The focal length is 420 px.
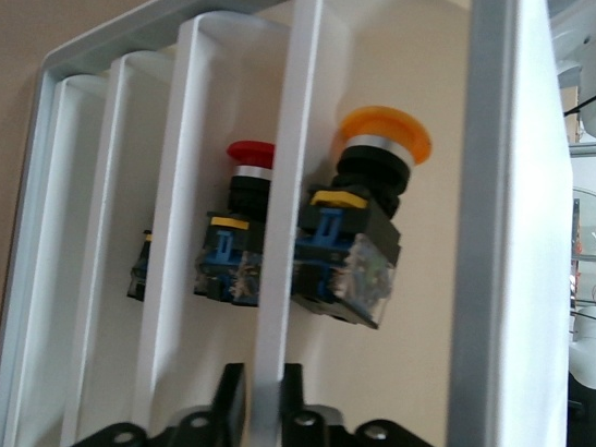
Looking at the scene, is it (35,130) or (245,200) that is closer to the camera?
(245,200)

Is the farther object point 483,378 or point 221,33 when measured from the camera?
point 221,33

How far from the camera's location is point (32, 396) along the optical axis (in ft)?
0.84

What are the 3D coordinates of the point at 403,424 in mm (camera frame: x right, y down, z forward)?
(57, 108, 225)

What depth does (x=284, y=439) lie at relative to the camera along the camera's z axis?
109 millimetres

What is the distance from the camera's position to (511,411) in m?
0.11

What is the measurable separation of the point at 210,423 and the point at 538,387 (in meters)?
0.15

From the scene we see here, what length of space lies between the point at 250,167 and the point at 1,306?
0.646 feet

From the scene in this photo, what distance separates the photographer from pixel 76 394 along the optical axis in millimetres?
215

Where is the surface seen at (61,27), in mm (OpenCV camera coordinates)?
(-166, -138, 292)

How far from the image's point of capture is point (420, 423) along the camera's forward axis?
234mm

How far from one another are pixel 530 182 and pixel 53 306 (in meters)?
0.27

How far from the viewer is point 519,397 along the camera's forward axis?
122mm

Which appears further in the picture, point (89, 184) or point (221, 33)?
point (89, 184)

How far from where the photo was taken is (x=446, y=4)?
0.541 ft

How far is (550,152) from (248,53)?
0.15m

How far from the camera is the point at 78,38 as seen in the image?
24.8 cm
